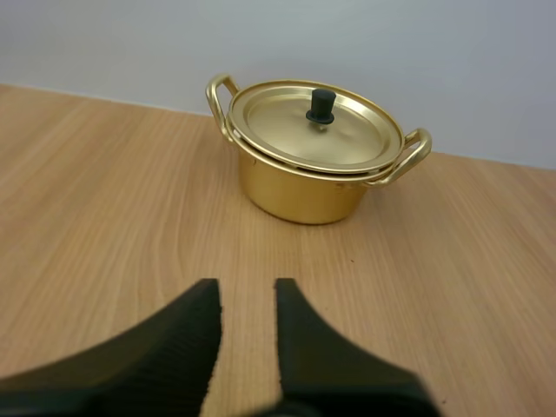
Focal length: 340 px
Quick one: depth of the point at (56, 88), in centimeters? It's roughly 42.4 cm from the lens.
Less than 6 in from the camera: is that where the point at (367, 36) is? No.
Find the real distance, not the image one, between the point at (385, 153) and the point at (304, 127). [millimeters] Somewhere around 76 mm.
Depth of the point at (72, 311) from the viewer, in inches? Roughly 8.5 in from the viewpoint.
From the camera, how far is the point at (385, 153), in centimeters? Looks like 30.1 cm.
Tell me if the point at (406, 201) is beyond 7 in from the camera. Yes.
